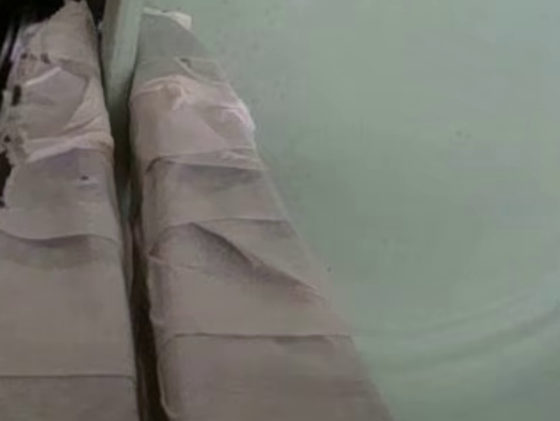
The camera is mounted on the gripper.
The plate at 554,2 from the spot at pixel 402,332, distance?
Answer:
6.2 centimetres
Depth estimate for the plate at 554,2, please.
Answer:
16.2 centimetres
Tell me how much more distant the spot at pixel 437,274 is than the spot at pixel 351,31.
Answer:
3.7 centimetres
